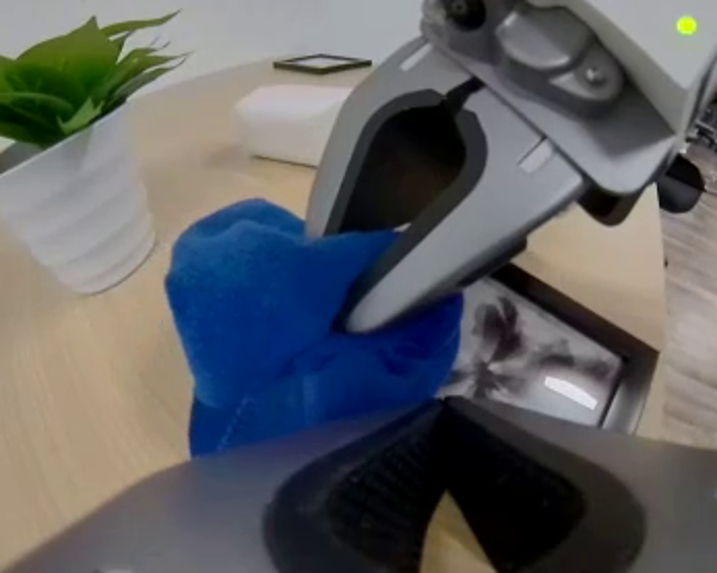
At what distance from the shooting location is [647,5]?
3.9 centimetres

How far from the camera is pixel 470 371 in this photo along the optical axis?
0.13 m

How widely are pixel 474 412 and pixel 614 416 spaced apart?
0.265 feet

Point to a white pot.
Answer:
(77,205)

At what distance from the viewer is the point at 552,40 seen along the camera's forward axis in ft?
0.24

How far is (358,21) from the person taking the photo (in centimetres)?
91.7

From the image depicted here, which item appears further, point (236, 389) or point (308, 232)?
point (308, 232)

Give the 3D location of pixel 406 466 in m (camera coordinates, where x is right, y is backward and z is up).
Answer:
(0.009, -0.068, -0.042)

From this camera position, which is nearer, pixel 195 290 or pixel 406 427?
pixel 406 427

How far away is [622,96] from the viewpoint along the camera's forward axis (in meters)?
0.07

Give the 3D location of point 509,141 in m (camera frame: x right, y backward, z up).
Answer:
(0.052, -0.095, 0.052)

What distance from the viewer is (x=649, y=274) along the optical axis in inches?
6.15

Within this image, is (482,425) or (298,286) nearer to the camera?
(482,425)

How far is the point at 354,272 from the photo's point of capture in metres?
0.12

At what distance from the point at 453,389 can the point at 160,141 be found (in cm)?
45.4

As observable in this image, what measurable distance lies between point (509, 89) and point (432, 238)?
0.209 feet

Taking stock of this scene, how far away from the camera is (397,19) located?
1.02 metres

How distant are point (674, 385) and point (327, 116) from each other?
1.33 meters
